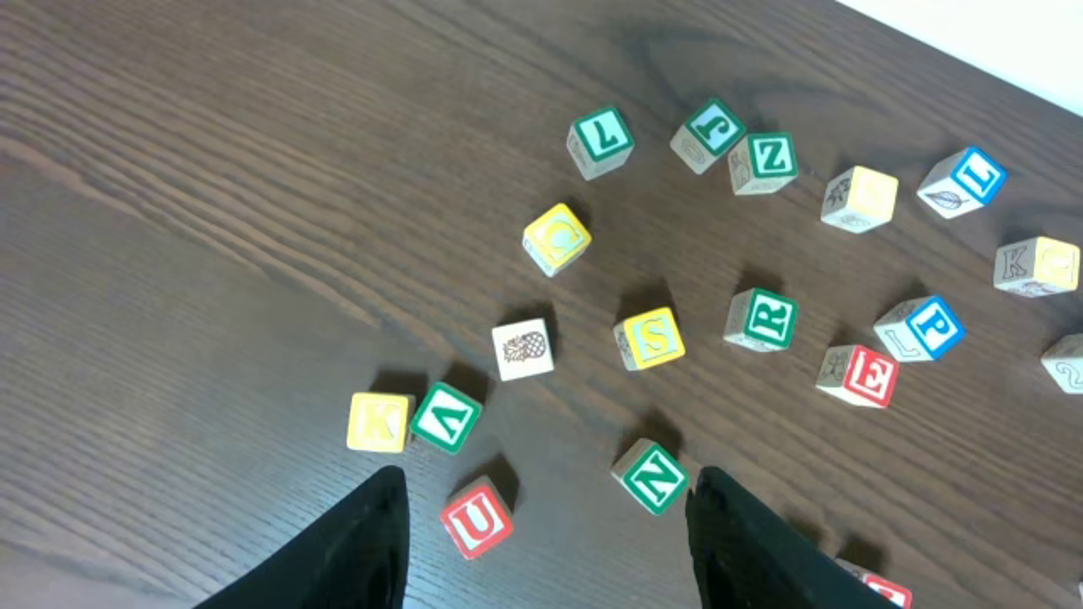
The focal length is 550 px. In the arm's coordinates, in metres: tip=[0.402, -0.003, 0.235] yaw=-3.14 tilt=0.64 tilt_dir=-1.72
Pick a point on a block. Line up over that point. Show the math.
Block: at (960, 186)
Spot straight below the gripper: (498, 428)
Gap right in the picture ≈ 0.291 m
Gap up in the picture ≈ 0.156 m
Picture right, in the arm's axes = (cos(yaw), sin(yaw)) = (cos(-3.14), sin(-3.14)) = (-1.000, -0.002)
Picture up, in the arm's axes = (-sin(yaw), cos(yaw)) = (0.002, -1.000)
Move = gap right · picture right + gap up · picture up = 0.291 · (-1.000, -0.002) + 0.156 · (0.002, -1.000) = (-0.291, -0.157) m
Target = tip + move = (0.402, -0.003) + (-0.291, -0.157) = (0.111, -0.160) m
Length of the move = √((-0.291)² + (-0.157)²) = 0.331 m
Lined up before the move (within 0.02 m)? 0.331 ≥ 0.02, so no
